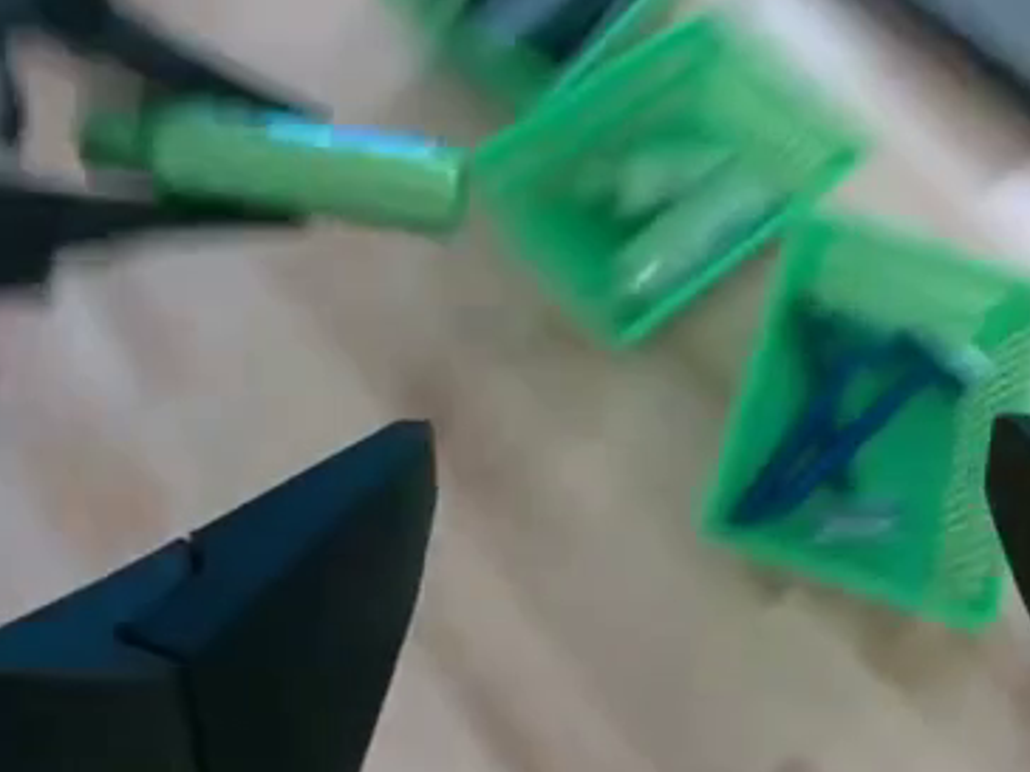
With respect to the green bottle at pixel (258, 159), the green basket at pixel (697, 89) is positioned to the right in the frame.
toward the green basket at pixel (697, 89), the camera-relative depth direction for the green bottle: farther
